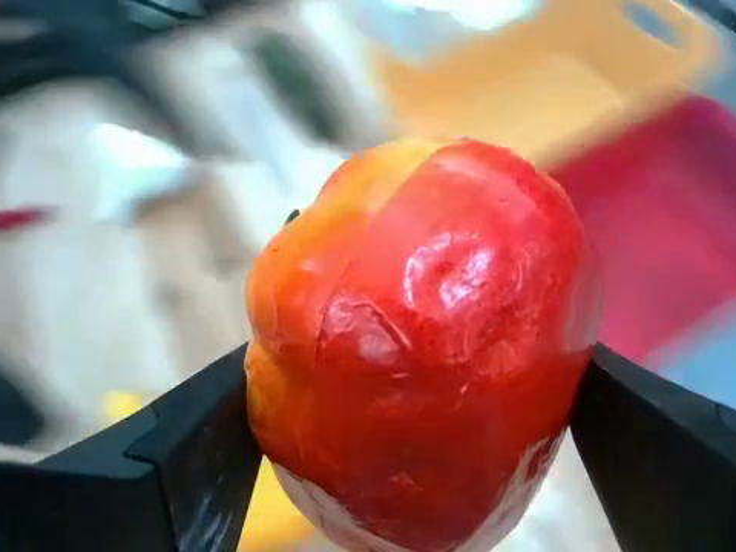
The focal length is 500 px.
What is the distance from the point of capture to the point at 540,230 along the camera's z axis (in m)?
0.07

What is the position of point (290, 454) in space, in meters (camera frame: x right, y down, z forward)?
(-0.012, 0.028, 0.078)

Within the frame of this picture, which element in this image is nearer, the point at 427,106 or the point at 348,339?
the point at 348,339

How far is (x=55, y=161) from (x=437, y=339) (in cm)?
47.8

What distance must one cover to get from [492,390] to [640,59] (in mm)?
382

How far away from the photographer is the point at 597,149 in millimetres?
324

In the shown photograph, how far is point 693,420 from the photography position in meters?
0.07

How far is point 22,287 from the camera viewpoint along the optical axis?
0.38 meters

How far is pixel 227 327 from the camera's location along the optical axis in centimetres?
34.2

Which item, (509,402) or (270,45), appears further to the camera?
(270,45)

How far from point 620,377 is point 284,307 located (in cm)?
5.7

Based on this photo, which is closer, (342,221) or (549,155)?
(342,221)

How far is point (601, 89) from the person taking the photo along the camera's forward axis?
394 millimetres

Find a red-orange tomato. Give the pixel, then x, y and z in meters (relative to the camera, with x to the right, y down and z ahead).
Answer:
(419, 338), at (0.007, 0.008, 0.065)

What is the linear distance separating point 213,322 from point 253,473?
0.877 ft

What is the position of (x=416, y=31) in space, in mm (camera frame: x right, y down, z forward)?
(36, -182, 371)

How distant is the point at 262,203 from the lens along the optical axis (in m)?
0.39

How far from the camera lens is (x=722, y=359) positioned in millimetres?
292
